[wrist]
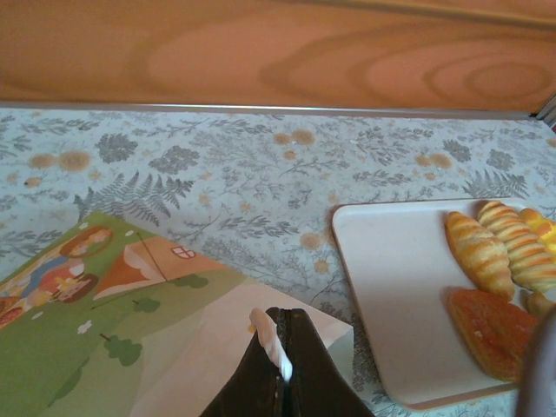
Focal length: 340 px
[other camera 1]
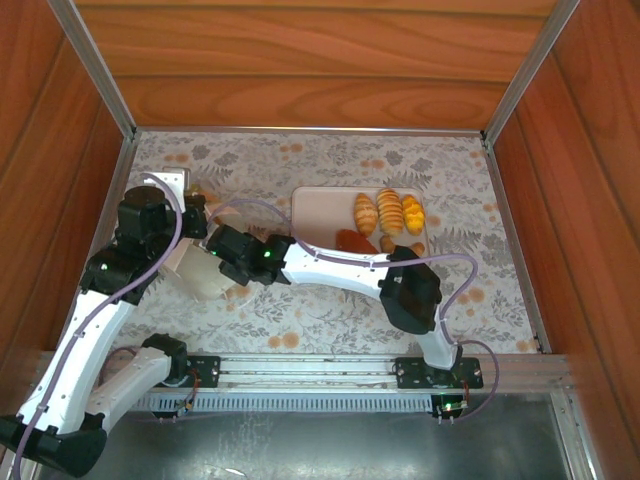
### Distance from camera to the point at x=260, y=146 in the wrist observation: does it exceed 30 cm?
yes

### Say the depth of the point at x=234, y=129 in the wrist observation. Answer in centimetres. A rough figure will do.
around 57 cm

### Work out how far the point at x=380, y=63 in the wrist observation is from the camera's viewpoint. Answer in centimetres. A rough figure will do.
around 63 cm

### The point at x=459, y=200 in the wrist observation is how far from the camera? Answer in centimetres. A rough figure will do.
around 56 cm

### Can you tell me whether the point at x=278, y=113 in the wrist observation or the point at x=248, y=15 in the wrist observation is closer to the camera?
the point at x=248, y=15 in the wrist observation

